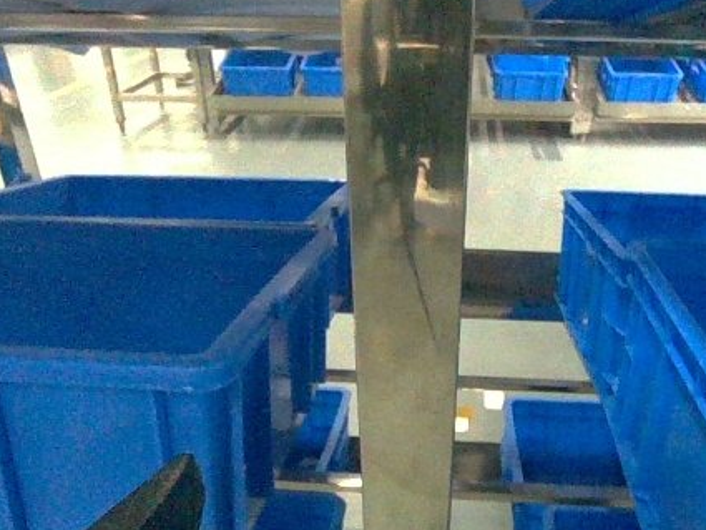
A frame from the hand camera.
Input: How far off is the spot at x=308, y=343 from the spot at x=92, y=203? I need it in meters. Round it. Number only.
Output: 0.60
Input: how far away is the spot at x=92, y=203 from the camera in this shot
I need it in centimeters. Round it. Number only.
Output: 107
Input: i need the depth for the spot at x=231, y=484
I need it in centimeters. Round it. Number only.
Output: 42
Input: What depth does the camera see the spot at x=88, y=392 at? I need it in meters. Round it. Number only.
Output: 0.38
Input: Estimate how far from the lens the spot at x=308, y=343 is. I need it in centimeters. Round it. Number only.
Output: 62
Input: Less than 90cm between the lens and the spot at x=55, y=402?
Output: yes
